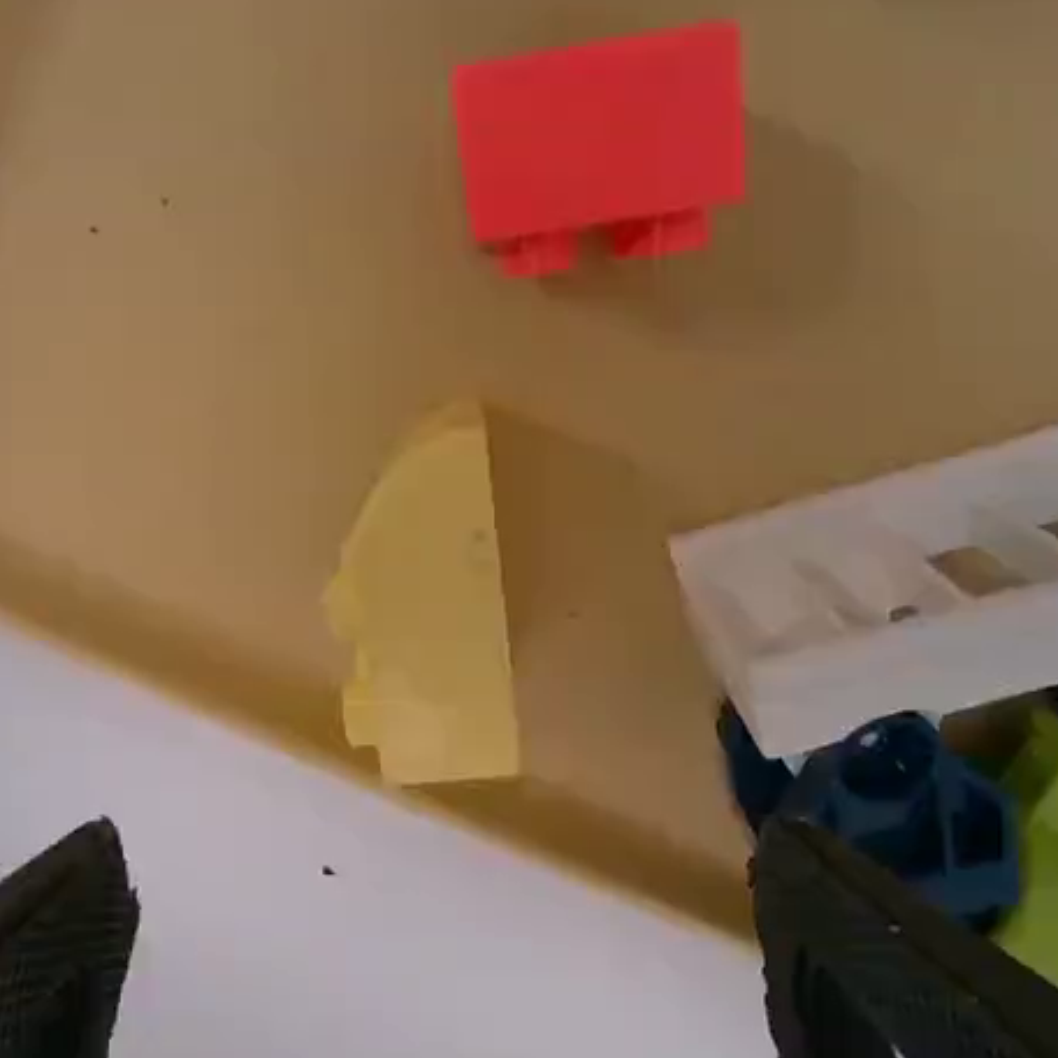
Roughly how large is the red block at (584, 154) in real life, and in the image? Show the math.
True size ≈ 3.3 cm
Edge pixels: (463, 174), (742, 129)
Size in pixels = √((742 - 463)² + (174 - 129)²) = 283 px
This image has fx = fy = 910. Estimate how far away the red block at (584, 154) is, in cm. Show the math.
Distance from the camera = focal length · true size / size in pixels = 910 · 3.3 / 283 = 10.6 cm
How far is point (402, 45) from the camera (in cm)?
13.2
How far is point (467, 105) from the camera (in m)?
0.10
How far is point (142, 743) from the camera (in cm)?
16.6
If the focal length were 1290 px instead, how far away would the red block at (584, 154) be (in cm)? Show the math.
Distance from the camera = focal length · true size / size in pixels = 1290 · 3.3 / 283 = 15.0 cm
